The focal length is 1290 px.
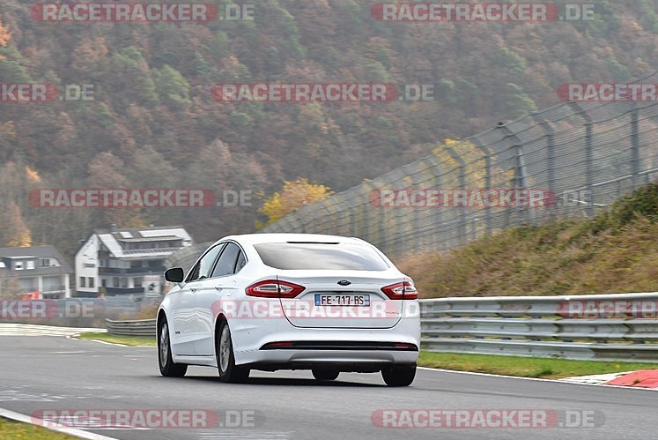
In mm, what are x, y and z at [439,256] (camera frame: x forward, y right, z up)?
(27852, 2372, -778)

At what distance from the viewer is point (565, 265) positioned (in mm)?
23406

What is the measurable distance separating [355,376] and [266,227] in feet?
87.5

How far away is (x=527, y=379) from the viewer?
13.7 metres

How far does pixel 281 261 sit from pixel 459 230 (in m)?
15.6

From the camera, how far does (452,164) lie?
25.4m

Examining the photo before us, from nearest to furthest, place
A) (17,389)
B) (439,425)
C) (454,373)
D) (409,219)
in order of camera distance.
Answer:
(439,425), (17,389), (454,373), (409,219)

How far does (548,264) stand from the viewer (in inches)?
941

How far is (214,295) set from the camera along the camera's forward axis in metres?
12.7

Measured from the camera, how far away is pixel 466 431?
8111 millimetres

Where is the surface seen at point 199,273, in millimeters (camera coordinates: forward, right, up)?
(13885, -1392, -577)

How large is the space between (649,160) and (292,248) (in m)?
11.5

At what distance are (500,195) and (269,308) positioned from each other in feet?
47.5

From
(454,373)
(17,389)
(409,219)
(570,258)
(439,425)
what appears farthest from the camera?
(409,219)

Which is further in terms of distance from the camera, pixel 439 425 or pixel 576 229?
pixel 576 229

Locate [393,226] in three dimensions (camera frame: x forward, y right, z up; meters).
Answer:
(29.96, 1.49, -0.14)

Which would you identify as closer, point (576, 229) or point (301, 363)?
point (301, 363)

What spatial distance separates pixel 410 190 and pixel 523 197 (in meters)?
2.95

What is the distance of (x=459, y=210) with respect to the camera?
88.1ft

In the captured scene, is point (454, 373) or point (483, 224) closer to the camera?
point (454, 373)

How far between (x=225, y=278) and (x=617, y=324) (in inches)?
208

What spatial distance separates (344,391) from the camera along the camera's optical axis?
11437 millimetres

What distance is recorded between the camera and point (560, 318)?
55.3ft
